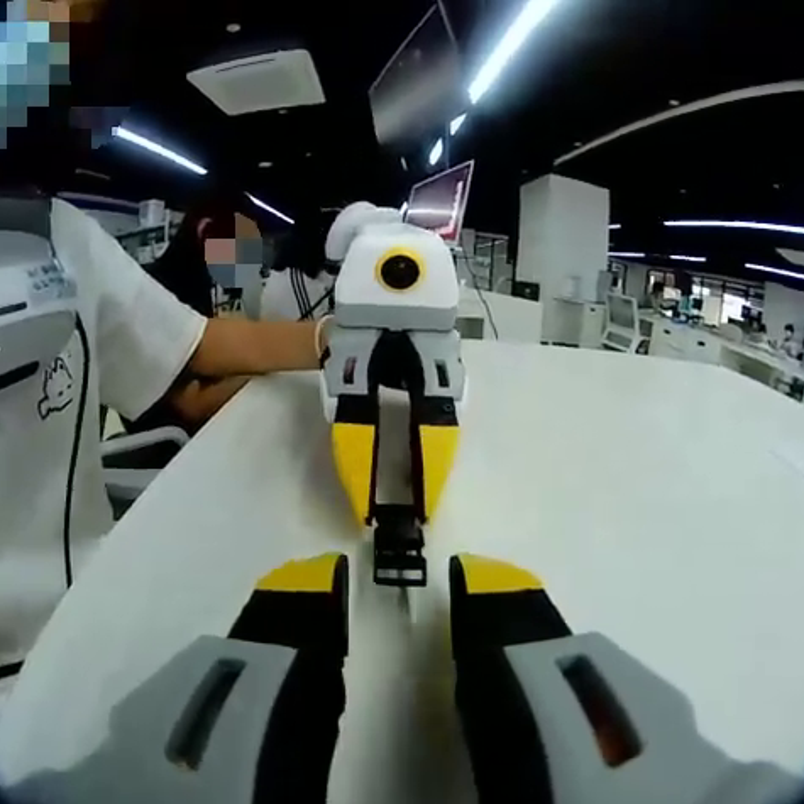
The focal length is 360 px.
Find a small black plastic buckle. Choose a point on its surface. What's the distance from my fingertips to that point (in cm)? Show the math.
Where the fingertips would meet: at (432, 548), depth ≈ 12.8 cm
Small black plastic buckle: at (396, 537), depth ≈ 13.6 cm
Forward = object depth − fingertip depth = 13.6 − 12.8 = 0.8 cm
Right of the fingertips ≈ -1.4 cm
Down from the fingertips ≈ -0.1 cm
Total distance = √(forward² + right² + down²) = √(0.8² + (-1.4)² + (-0.1)²) = 1.6 cm
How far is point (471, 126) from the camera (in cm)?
316.2
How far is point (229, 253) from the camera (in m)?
0.716
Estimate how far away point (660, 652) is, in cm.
8.8
